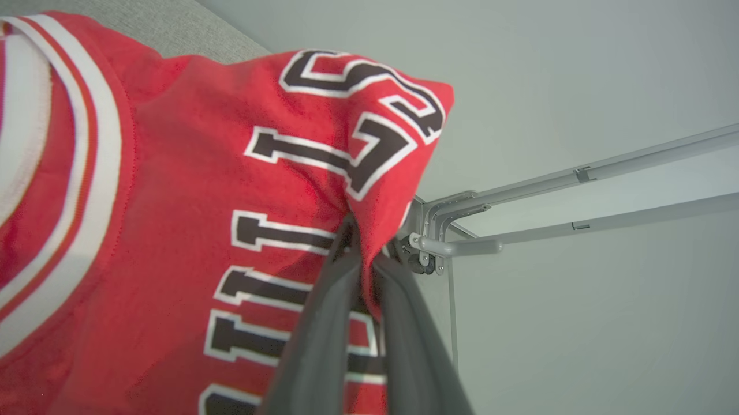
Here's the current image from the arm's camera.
Check whether the distance from the camera to the spot at pixel (518,122) is below 10 inches.
no
Relative to the spot at pixel (599,154), how far back does the spot at pixel (574,199) sit in inches?
The gap is 4.7 inches.
Give me the range from the camera to the spot at pixel (469,117). Answer in inches.
About 23.5 inches from the camera.
Please compute the straight-line distance between the spot at pixel (659,73) and the spot at pixel (599,154). Answer in inches.
Just about 8.2 inches.
Please tell me the depth of the spot at pixel (682,166) as seen from the camera. Answer in inches.
Approximately 23.5 inches.
